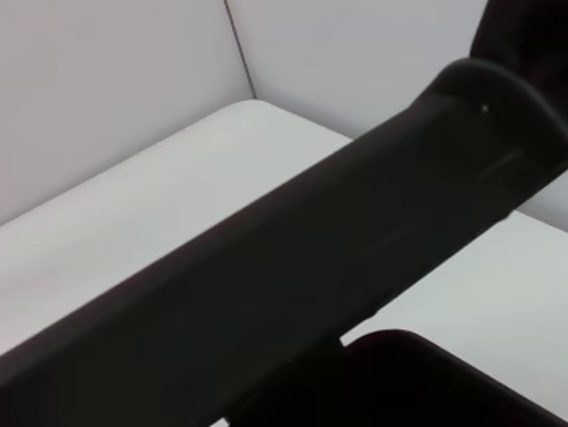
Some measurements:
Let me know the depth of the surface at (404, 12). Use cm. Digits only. 60.0
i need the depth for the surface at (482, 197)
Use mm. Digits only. 191
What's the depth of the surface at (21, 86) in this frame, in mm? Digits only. 701
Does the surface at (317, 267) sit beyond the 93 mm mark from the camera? yep
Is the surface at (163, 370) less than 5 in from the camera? nope
